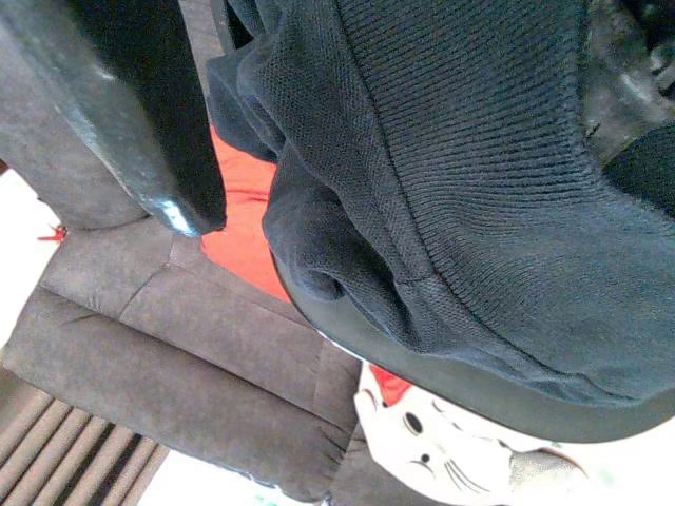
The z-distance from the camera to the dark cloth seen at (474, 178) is 7.7 cm.
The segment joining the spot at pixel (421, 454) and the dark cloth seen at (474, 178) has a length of 78.3 cm.
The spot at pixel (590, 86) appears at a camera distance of 6.2 cm.
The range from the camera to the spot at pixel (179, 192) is 7.8 cm.
